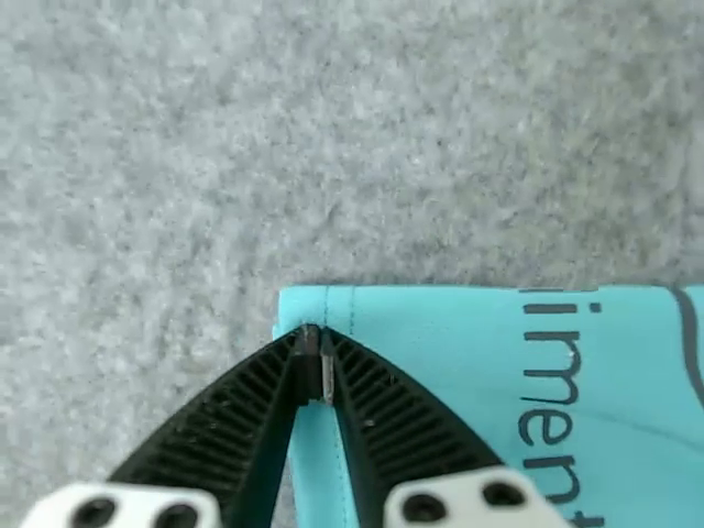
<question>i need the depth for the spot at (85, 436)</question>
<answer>Roughly 5.2 inches from the viewpoint.</answer>
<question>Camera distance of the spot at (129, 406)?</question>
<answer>Its depth is about 5.1 inches.</answer>
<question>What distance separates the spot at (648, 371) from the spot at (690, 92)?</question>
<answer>Roughly 2.7 inches.</answer>
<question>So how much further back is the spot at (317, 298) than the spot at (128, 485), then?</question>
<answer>My estimate is 2.0 inches.</answer>
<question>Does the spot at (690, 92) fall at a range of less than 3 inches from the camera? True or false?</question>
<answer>False</answer>
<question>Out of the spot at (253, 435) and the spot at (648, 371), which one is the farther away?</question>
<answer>My answer is the spot at (648, 371).</answer>
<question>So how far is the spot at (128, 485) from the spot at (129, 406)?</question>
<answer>Around 2.3 inches, point to point.</answer>
